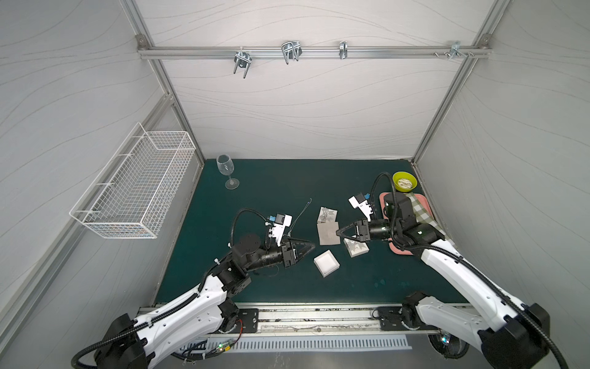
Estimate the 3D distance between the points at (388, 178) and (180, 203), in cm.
95.1
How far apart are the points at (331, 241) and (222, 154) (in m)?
0.63
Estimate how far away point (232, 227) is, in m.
0.56
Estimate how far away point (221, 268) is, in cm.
58.7
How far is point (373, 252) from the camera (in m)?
0.90
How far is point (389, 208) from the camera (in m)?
0.61
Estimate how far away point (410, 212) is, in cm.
59.2
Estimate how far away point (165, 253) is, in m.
0.91
